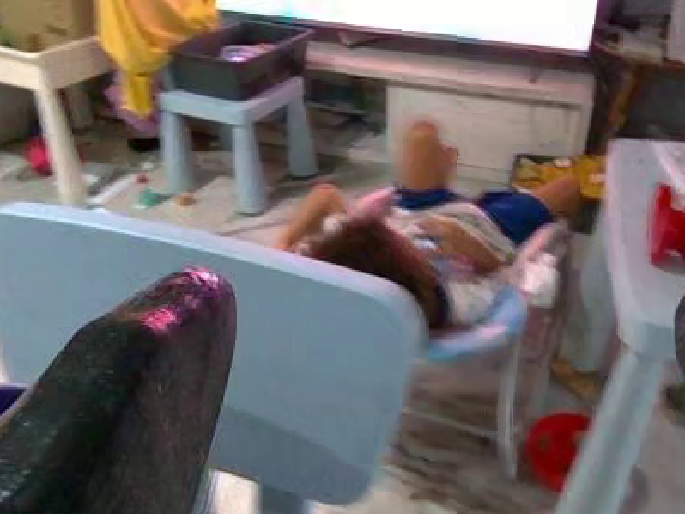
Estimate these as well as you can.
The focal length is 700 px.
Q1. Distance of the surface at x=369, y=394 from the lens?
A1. Maybe 47.7 cm.

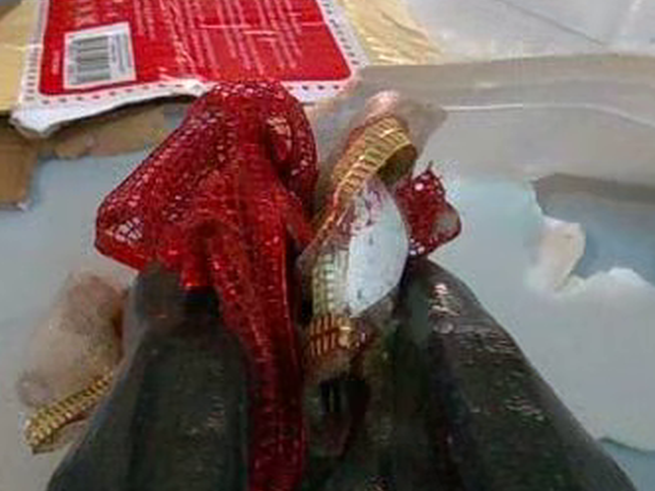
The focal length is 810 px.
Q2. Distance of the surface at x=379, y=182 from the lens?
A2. Maybe 8.7 cm.

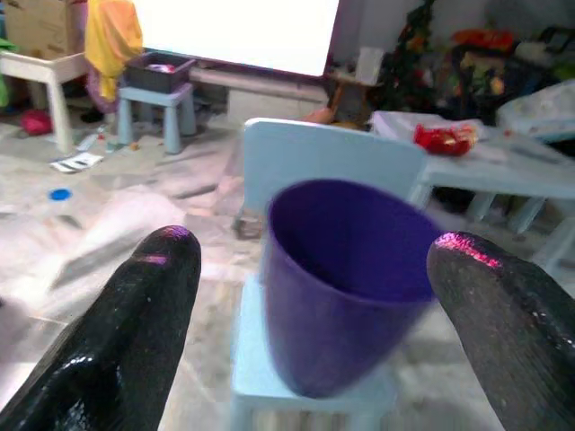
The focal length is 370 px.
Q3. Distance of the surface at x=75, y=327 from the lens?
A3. Maybe 6.1 cm.

